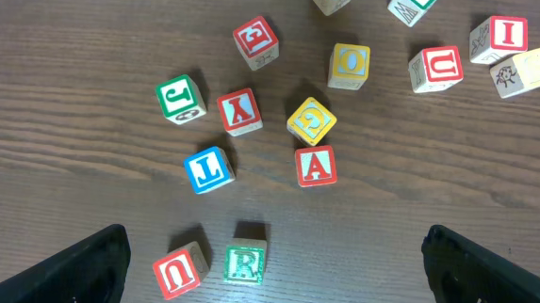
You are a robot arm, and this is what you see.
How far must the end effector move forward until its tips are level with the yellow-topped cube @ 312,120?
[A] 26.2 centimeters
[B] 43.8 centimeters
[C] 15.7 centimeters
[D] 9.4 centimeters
[C]
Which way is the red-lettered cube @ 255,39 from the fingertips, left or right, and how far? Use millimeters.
15 millimeters to the left.
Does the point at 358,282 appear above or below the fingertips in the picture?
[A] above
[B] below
[B]
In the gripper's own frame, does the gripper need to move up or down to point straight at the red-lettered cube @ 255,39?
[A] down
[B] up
[B]
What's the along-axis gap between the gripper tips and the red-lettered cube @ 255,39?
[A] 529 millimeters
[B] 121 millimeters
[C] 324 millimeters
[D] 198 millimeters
[D]
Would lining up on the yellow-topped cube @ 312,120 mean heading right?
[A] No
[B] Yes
[B]
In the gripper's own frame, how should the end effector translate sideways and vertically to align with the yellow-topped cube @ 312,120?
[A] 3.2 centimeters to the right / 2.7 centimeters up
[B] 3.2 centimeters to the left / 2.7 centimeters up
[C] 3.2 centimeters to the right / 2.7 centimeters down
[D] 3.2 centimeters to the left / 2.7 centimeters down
[C]
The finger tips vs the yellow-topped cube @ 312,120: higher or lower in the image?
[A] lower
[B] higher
[A]
